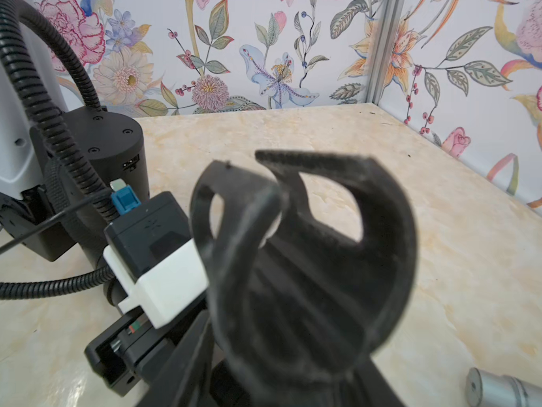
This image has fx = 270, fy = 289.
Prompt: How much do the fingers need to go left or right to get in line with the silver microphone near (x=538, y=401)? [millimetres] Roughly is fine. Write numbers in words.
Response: Right one hundred eighty-two millimetres

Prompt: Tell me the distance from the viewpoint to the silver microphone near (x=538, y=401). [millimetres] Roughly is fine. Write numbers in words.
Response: One hundred eighty millimetres

